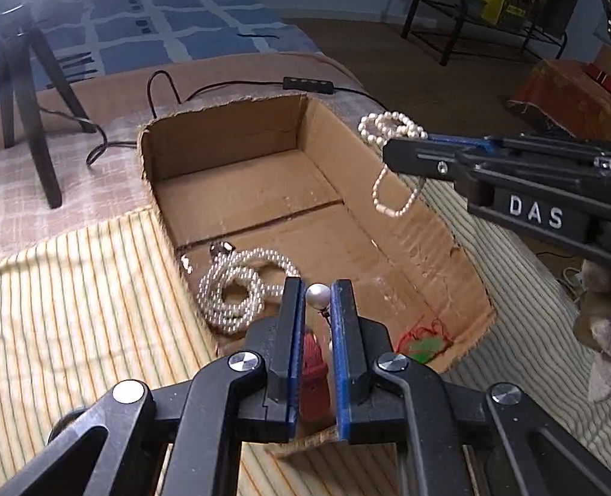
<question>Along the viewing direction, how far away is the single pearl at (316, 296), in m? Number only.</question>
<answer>0.123</answer>
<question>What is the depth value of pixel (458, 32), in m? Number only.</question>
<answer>1.380</answer>
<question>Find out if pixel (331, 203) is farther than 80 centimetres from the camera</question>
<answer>no</answer>
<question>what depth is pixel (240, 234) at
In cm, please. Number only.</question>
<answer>29.0</answer>
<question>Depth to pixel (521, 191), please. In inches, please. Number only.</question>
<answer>4.0</answer>
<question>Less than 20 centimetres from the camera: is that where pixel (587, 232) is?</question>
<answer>yes</answer>
